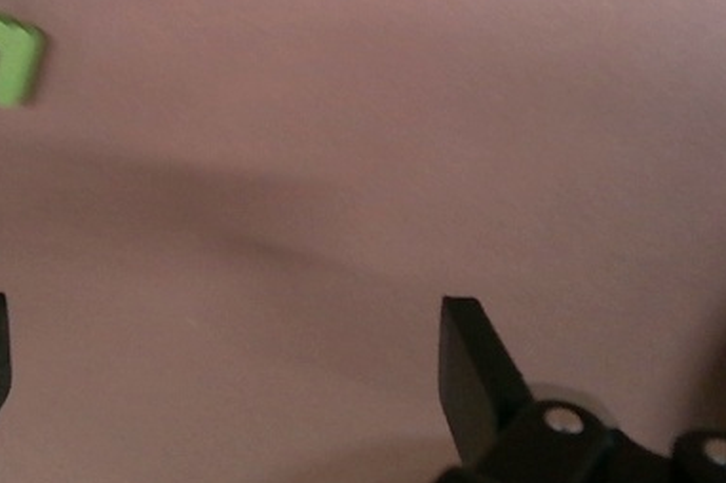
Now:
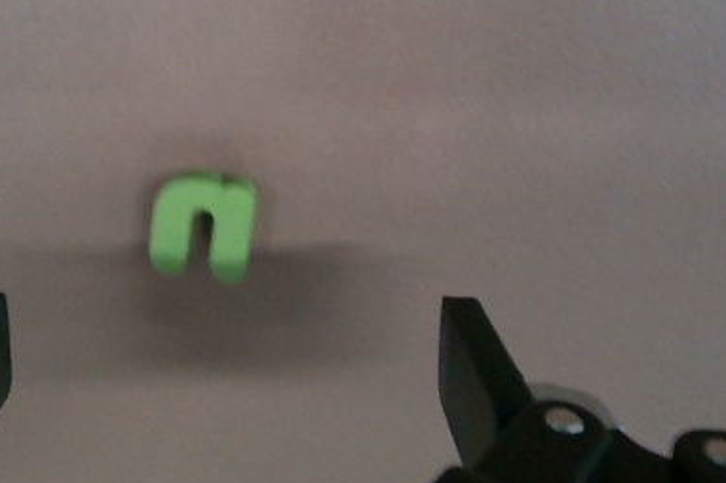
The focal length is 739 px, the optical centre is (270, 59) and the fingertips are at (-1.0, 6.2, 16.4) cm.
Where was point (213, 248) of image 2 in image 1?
out of view
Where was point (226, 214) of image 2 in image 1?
[9, 49]
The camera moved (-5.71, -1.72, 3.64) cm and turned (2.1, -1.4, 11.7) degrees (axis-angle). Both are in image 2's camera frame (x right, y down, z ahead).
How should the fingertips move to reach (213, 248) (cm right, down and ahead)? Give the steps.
Match in image 1: out of view, so can't triangulate
Depth ~ 17.5 cm
Right of the camera = (x - centre x) * depth / focal length = (213 - 270) * 17.5 / 739 = -1.3 cm
Down from the camera = (y - centre y) * depth / focal length = (248 - 59) * 17.5 / 739 = 4.5 cm
Offset = (right, down, depth) - fingertips = (-1.3, 4.5, 17.5) - (-1.0, 6.2, 16.4) = (-0.3, -1.7, 1.1) cm
Would the fingertips close on that exact spot? maybe
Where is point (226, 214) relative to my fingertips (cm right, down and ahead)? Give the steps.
Match in image 1: (9, 49)
Lens distortion: small
Without the rotation = (9, 49) rotated by (-2.1, 1.4, -11.7) degrees = (35, 127)
Disparity in x = 35 - 226 = -191 px
Pixels from centre = 35 - 270 = -235 px
Depth = (focal length * move right - pixels from centre * move ahead) / disparity = (739 * (-5.71) - (-235) * 3.64) / (-191) = (-4219.69 - (-855.4)) / (-191) = -3364.29 / (-191) = 17.6 cm
Right of the camera = (x - centre x) * depth / focal length = (226 - 270) * 17.6 / 739 = -1.0 cm
Down from the camera = (y - centre y) * depth / focal length = (214 - 59) * 17.6 / 739 = 3.7 cm
Offset = (right, down, depth) - fingertips = (-1.0, 3.7, 17.6) - (-1.0, 6.2, 16.4) = (0.0, -2.5, 1.2) cm
Would the fingertips close on that exact spot? no
